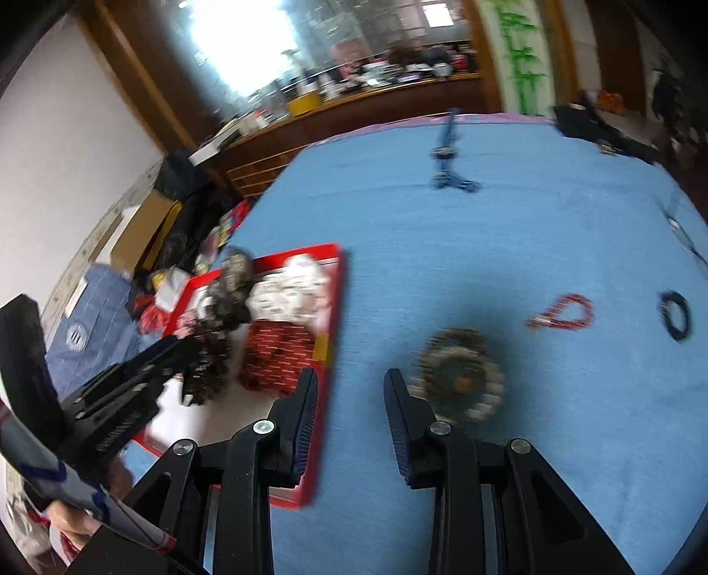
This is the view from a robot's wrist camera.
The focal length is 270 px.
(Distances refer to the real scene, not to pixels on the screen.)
**distance from the point at column 144, row 184 to the point at column 423, row 227?**
168.2 centimeters.

**Work out how far the point at column 421, row 196 is from the camera's viewpoint.**
34.6 centimeters.

**What is the depth value of the point at column 339, row 516?**
16.2 centimeters.

